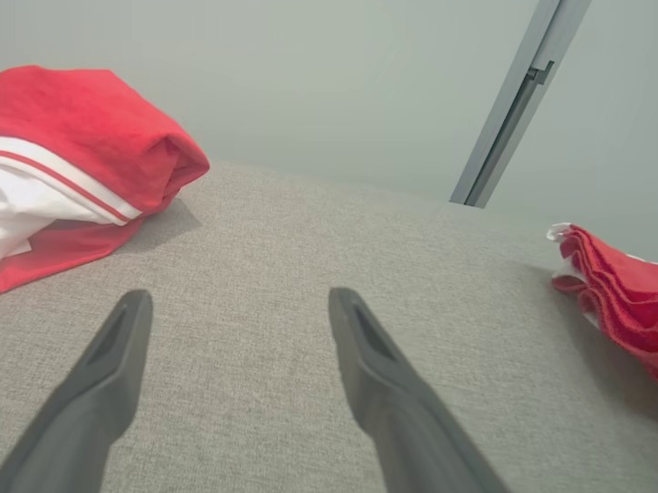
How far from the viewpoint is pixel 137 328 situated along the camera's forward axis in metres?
0.09

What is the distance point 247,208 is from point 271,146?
0.41m

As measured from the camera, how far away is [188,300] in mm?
251

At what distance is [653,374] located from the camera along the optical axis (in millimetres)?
297

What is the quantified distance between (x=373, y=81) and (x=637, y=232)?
0.57m

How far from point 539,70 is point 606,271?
0.54 meters

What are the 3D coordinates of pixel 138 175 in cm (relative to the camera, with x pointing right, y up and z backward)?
(-11.0, 4.2, -24.8)

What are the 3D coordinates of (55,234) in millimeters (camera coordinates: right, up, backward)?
(-166, 8, -248)

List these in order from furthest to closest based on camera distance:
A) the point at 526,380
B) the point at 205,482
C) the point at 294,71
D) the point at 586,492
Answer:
the point at 294,71
the point at 526,380
the point at 586,492
the point at 205,482

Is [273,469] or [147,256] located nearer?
[273,469]

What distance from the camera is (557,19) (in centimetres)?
71.5

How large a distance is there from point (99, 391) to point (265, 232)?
0.27m

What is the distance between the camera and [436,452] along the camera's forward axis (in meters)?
0.07

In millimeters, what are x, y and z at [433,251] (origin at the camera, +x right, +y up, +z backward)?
(81, -5, -376)

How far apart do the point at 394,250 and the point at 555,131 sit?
0.57 m

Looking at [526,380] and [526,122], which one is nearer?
[526,380]

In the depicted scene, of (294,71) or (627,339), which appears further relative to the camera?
(294,71)

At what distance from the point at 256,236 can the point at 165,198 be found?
72 millimetres

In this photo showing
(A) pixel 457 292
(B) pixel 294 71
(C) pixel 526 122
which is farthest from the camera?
(C) pixel 526 122

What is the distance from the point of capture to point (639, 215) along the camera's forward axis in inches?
34.97

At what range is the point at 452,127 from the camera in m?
0.77

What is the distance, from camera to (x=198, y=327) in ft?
0.77

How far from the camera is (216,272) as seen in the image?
0.28 metres
